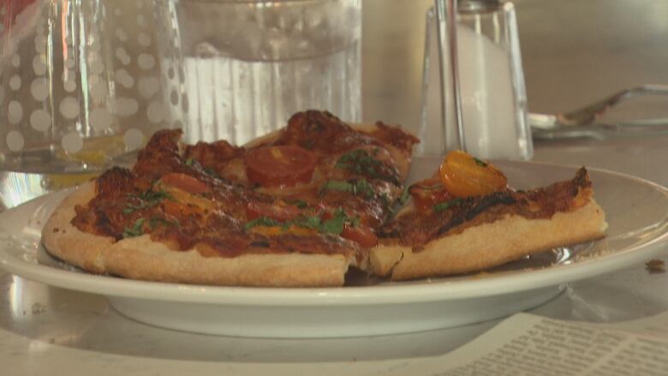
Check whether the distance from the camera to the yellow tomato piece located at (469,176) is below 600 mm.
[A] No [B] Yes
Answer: A
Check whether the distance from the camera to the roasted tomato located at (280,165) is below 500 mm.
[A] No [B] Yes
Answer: A
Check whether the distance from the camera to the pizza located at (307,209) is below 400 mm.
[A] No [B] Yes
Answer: A
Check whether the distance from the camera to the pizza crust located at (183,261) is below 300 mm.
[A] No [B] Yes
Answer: A
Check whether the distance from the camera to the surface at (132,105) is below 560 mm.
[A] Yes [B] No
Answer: B
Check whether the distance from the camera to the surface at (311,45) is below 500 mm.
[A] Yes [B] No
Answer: B
